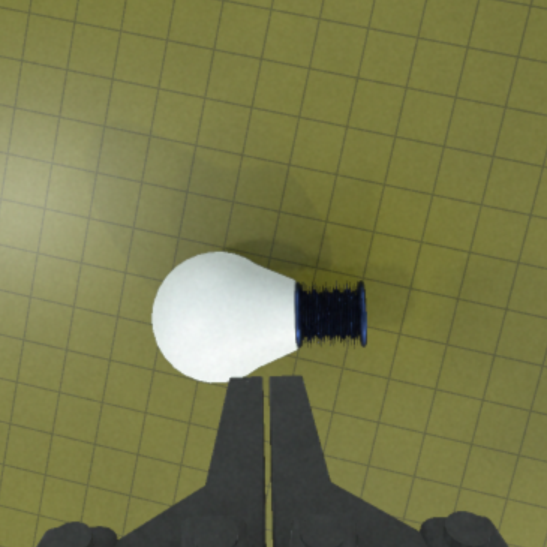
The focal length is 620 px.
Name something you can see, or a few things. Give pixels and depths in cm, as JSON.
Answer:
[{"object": "bulb", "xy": [246, 316], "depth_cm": 14.5}]

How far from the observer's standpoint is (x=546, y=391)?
17.2 cm

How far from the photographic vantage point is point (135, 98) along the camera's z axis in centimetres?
16.6

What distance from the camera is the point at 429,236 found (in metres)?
0.166

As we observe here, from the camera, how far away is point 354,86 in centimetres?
16.0

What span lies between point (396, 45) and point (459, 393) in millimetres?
95

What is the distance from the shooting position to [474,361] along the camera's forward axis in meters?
0.172

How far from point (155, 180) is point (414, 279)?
7.5cm

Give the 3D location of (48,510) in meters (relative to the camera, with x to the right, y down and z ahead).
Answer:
(-0.066, 0.069, 0.191)

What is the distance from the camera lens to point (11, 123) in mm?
170

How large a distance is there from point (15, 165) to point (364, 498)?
0.135m

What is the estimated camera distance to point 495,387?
17.3cm

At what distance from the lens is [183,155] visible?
0.168 metres

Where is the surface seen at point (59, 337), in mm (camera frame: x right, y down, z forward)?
(-61, 18, 181)
